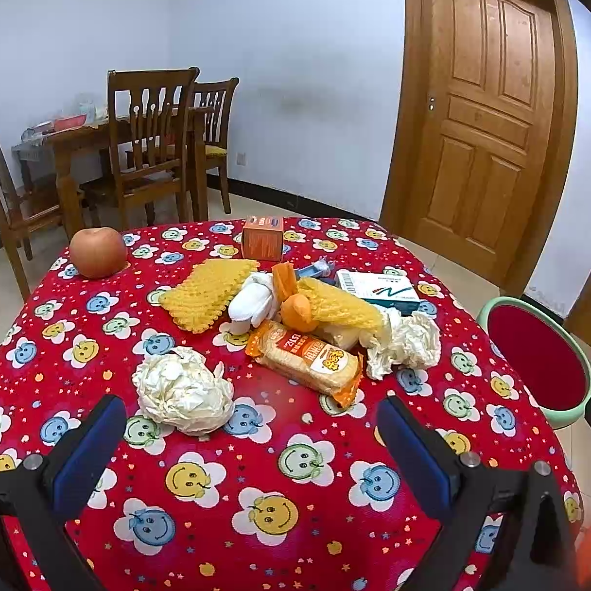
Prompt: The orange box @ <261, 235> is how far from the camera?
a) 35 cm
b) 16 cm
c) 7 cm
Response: a) 35 cm

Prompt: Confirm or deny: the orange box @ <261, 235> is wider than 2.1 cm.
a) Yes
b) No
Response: a) Yes

